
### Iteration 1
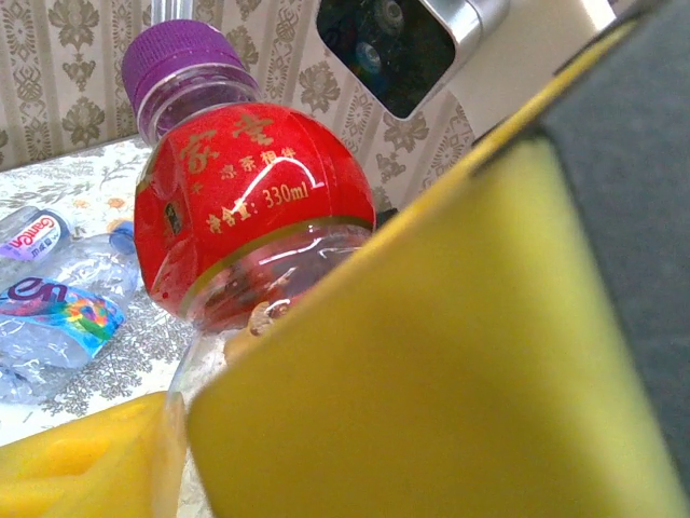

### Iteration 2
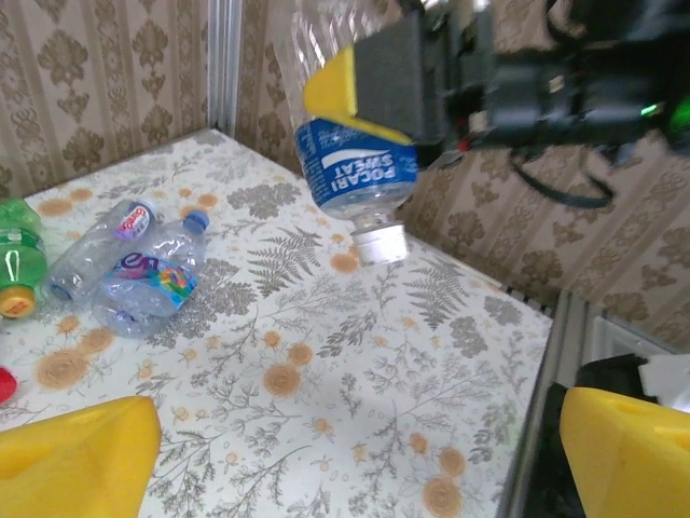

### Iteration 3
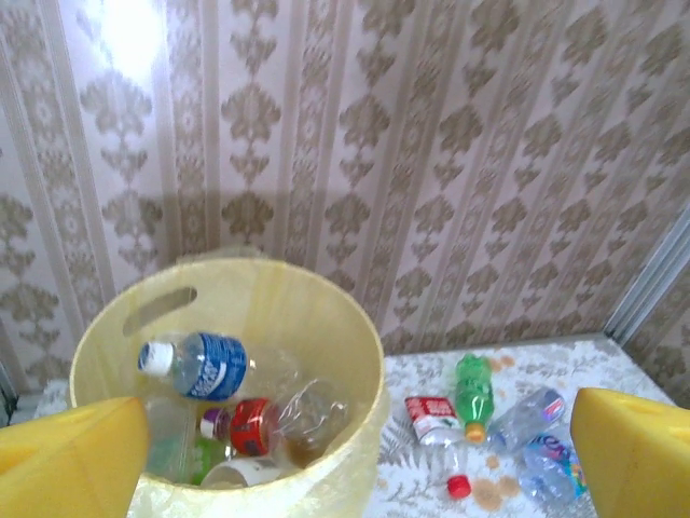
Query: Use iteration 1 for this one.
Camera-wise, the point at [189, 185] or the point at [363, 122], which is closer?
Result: point at [189, 185]
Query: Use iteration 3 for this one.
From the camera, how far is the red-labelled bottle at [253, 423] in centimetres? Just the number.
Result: 39.9
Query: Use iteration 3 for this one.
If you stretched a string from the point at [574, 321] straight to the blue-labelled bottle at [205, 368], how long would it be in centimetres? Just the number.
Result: 84.1
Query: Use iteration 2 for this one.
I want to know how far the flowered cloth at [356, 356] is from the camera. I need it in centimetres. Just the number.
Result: 51.1
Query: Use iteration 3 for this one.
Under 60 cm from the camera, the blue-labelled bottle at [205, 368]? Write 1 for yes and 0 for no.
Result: 1
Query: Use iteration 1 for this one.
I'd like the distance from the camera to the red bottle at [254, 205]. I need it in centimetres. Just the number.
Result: 7.9
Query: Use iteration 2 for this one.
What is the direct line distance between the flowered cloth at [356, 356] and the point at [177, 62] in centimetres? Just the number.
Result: 58.9
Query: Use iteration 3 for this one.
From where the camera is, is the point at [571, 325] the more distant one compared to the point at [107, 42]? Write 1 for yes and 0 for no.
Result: 1
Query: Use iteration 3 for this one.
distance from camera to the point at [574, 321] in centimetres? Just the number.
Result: 94.1
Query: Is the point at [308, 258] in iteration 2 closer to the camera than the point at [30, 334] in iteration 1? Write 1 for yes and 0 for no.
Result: 0
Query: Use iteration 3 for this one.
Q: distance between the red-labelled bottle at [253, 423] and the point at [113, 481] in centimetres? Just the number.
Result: 34.0
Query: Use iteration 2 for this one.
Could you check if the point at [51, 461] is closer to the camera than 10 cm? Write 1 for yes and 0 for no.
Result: 1
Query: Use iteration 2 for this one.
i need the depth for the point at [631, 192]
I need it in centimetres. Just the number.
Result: 57.7
